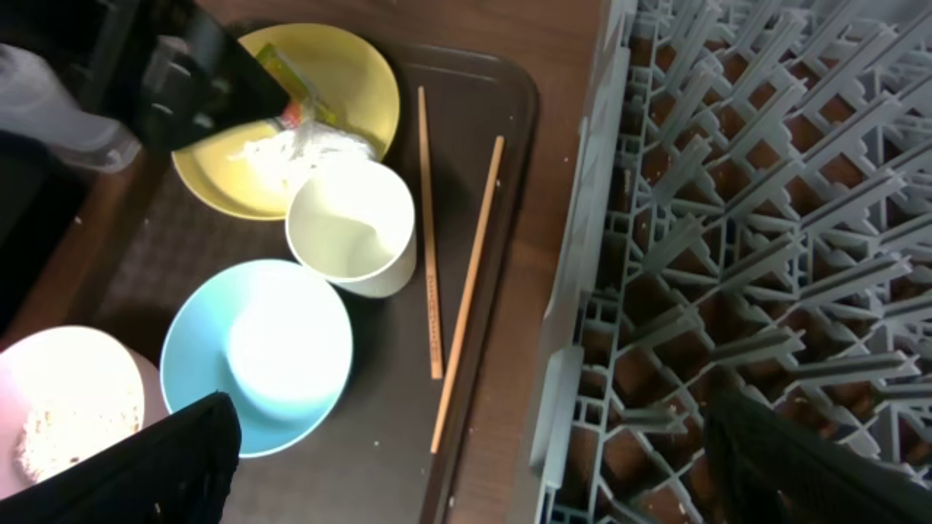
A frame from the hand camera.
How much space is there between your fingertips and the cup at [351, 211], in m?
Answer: From the end effector fingertips to the cup at [351, 211] it is 0.258 m.
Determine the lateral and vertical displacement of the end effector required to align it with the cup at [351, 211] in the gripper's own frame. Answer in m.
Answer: To line the gripper up with the cup at [351, 211] in its own frame, it should move 0.078 m left and 0.036 m down.
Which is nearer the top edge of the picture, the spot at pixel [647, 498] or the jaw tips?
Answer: The jaw tips are closer to the top edge than the spot at pixel [647, 498].
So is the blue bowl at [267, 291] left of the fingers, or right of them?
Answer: To center on the blue bowl at [267, 291], the arm must translate left.
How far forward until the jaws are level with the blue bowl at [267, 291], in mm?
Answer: Looking down the gripper's axis, the fingertips are behind the blue bowl at [267, 291] by 215 mm.
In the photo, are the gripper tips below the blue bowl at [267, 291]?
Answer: Yes.
